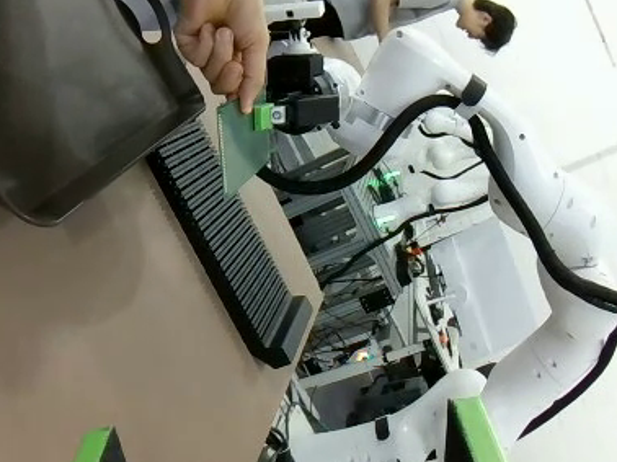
> Is the spot at 35,204 nearer the camera than the spot at 426,412, or is it the reverse?
The spot at 35,204
> What's the as-the-crow-flies distance from the spot at 67,435 to the spot at 35,204?
About 19.9 centimeters
> the spot at 93,379 further from lens than the spot at 446,26
Return a boolean.
False
> For the spot at 67,435 and the spot at 577,22, which is farther from the camera?
The spot at 577,22
> Tell me the distance from the viewpoint to the spot at 567,441.
About 349.9 centimeters
